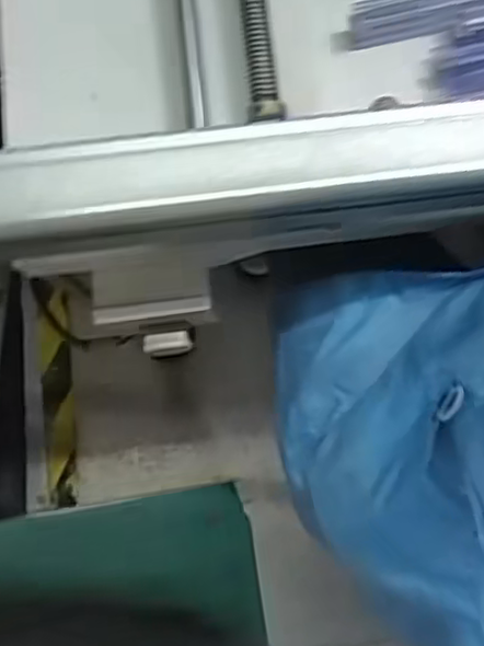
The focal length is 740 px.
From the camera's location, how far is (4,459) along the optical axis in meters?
1.05

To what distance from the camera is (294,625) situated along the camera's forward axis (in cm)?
106.4

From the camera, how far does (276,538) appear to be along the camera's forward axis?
109.8 centimetres

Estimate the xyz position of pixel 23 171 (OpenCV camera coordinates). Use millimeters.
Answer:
(-116, -81, 393)

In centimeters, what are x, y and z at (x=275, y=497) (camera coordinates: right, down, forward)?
(5.1, 25.5, 110.2)

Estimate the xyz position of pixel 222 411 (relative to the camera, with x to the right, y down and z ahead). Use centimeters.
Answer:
(-2.7, 12.7, 108.5)

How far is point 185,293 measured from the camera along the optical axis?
1.778 ft

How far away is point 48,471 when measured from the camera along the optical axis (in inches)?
44.30

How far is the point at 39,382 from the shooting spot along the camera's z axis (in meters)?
1.11

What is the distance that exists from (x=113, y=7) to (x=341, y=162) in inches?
13.49

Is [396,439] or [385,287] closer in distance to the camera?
[396,439]

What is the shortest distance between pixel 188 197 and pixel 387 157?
0.365 ft

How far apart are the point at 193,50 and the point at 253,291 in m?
0.41

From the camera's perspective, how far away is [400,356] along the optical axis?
0.53 meters

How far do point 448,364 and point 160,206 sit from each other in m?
0.21

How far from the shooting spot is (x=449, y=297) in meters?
0.53

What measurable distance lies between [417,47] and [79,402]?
79.3cm

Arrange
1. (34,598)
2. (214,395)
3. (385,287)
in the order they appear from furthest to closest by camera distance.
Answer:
(214,395)
(385,287)
(34,598)

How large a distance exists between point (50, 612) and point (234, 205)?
0.27 metres

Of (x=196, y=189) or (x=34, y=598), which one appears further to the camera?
(x=34, y=598)

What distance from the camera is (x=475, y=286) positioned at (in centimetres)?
51.1

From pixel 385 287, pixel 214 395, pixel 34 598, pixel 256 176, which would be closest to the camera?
pixel 256 176

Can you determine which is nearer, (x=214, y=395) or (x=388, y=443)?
(x=388, y=443)
